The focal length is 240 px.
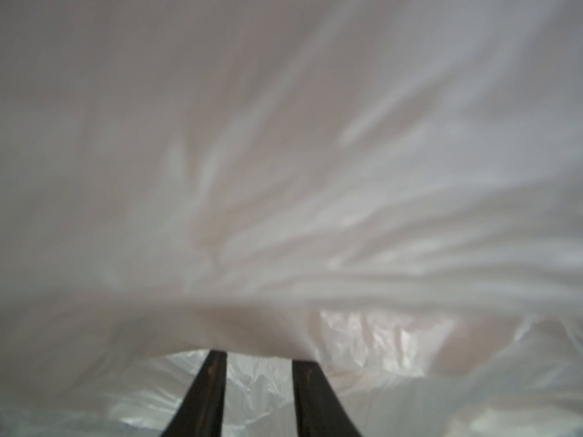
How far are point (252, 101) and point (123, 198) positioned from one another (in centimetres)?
7.7

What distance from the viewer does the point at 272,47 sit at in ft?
0.394

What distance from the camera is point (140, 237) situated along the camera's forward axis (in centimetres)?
11.5

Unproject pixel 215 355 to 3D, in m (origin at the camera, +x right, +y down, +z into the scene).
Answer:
(-0.026, 0.043, 0.080)

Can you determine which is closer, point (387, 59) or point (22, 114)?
point (22, 114)

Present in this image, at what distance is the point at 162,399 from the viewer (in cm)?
14.1

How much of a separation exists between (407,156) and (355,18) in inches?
3.05

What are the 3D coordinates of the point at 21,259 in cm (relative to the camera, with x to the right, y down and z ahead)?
(-12.3, 1.8, 9.6)

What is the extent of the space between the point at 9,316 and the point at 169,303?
71mm

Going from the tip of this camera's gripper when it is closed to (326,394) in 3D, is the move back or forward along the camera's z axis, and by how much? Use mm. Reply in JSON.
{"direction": "back", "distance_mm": 26}

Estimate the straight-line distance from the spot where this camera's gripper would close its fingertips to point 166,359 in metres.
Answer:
0.078

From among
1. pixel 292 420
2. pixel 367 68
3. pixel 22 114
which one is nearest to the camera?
pixel 22 114

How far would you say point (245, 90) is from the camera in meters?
0.119

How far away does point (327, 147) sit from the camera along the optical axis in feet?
0.466

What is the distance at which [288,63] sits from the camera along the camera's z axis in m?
0.125

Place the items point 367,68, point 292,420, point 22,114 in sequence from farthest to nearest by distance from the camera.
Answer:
1. point 292,420
2. point 367,68
3. point 22,114

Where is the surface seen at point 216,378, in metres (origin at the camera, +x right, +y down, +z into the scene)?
(-0.023, 0.044, 0.071)

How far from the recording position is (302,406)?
0.232ft

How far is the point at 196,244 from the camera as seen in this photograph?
0.413 ft

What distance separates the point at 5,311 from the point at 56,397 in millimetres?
53

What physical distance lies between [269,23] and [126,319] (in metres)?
0.160

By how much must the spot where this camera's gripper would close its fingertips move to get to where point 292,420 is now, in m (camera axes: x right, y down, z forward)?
(0.012, 0.087, 0.087)

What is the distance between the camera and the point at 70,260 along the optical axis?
10.5 cm

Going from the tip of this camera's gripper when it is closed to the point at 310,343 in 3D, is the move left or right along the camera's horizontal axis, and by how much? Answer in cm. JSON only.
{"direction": "right", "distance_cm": 2.5}

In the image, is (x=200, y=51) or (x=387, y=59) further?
(x=387, y=59)

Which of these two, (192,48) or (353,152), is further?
(353,152)
